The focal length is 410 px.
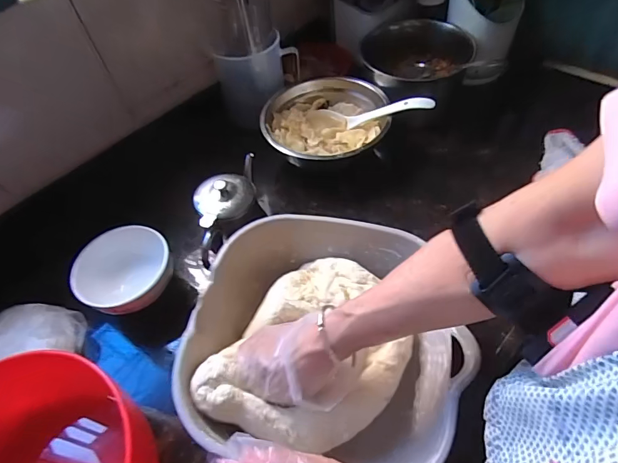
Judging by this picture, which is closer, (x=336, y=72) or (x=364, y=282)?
(x=364, y=282)

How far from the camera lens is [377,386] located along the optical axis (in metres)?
0.38

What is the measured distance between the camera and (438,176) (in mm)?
606

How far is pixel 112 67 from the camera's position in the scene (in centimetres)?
58.5

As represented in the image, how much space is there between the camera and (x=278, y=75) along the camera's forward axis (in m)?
0.68

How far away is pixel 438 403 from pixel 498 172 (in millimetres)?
383

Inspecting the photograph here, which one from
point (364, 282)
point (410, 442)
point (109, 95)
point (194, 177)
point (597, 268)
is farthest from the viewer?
point (194, 177)

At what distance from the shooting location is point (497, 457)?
27.7cm

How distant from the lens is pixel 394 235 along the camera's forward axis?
17.17 inches

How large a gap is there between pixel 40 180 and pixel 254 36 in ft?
1.23

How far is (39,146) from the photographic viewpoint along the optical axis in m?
0.58

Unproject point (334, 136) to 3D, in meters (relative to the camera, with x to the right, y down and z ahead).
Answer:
(0.039, -0.145, 0.630)

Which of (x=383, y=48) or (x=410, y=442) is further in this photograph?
(x=383, y=48)

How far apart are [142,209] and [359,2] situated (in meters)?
0.48

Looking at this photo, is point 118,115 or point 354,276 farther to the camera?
point 118,115

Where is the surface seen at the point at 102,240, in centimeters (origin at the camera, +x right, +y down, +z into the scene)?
(-25.4, 1.1, 50.9)

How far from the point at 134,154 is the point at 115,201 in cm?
7.9

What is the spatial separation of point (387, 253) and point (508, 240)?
0.21 meters

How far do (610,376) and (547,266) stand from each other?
0.07 meters

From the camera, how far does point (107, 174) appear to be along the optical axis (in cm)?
61.9

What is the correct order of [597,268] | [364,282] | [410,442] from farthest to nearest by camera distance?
[364,282]
[410,442]
[597,268]

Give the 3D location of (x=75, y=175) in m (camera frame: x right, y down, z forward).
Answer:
(-0.335, -0.080, 0.599)

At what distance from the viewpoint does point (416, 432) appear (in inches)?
14.74
